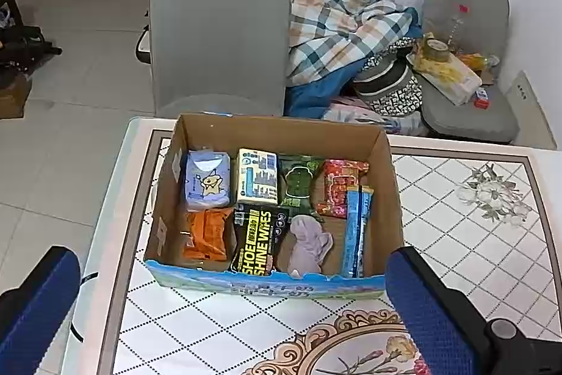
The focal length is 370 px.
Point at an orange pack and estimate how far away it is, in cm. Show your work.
Pixel: (208, 236)
Edges: (204, 259), (208, 209)
Apparent size = sqrt((208 - 204)**2 + (259 - 209)**2) = 50 px
Real size ~ 7.0 cm
Distance from the camera = focal length * real size / apparent size = 370 * 7.0 / 50 = 51.8 cm
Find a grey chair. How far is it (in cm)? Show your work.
Pixel: (219, 36)
Edges: (144, 37), (288, 37)
Apparent size = 288 - 144 = 144 px
Real size ~ 38.4 cm
Distance from the camera = focal length * real size / apparent size = 370 * 38.4 / 144 = 98.7 cm
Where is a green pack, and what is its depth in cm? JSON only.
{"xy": [299, 182], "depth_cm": 54.8}
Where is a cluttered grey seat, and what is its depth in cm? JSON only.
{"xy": [464, 119], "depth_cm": 105.0}
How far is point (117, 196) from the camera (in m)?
0.594
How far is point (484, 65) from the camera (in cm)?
113.1
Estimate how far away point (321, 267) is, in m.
0.507
